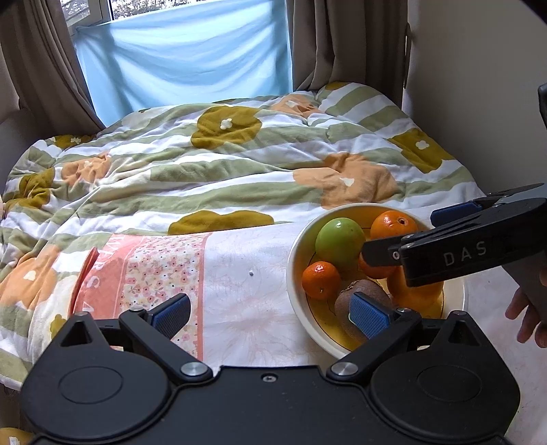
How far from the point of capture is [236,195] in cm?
63.5

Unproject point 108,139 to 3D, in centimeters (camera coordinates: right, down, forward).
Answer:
(-76.2, -46.6, 96.5)

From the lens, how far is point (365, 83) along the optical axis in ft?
3.535

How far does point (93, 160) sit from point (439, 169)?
123.3 cm

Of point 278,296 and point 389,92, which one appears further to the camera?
point 389,92

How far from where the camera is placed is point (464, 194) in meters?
0.543

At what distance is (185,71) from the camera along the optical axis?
1112mm

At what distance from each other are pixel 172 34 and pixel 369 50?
1.013 meters

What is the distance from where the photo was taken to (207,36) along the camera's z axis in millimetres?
992

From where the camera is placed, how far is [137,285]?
0.922 ft

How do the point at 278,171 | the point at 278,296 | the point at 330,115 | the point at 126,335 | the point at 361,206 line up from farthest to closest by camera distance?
the point at 330,115 → the point at 278,171 → the point at 361,206 → the point at 278,296 → the point at 126,335

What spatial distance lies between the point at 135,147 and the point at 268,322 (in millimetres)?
897

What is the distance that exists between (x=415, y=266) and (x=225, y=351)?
0.187 metres

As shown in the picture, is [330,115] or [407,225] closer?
[407,225]

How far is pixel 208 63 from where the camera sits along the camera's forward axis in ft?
3.626

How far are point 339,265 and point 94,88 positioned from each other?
161.6cm

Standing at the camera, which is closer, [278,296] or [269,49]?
[278,296]

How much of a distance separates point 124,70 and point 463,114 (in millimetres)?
1692

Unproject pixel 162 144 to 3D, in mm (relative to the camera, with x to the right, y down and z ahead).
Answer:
(-391, -342, 835)

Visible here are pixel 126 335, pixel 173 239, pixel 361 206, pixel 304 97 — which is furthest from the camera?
pixel 304 97

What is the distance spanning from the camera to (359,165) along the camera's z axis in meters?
0.680

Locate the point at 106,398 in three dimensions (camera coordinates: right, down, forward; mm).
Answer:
(-39, 38, 43)

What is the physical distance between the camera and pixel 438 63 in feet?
2.488
